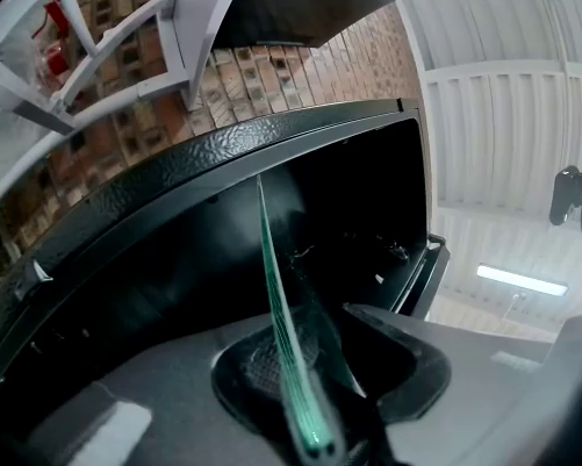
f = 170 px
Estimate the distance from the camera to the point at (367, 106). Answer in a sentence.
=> The point at (367, 106) sits 15.3 centimeters from the camera.
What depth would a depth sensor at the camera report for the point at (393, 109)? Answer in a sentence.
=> Along the camera's viewing axis, the point at (393, 109) is 18.0 centimeters out.
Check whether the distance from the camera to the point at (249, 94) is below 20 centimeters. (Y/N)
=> N
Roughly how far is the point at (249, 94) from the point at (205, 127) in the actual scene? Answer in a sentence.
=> The distance from the point at (249, 94) to the point at (205, 127) is 16.2 centimeters.
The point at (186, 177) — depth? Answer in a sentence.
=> The range from the camera to the point at (186, 177) is 9.0 centimeters.
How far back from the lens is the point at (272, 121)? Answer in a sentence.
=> From the viewpoint of this photo, the point at (272, 121) is 10.8 centimeters away.
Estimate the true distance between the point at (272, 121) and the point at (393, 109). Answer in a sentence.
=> The point at (272, 121) and the point at (393, 109) are 19.0 centimeters apart.
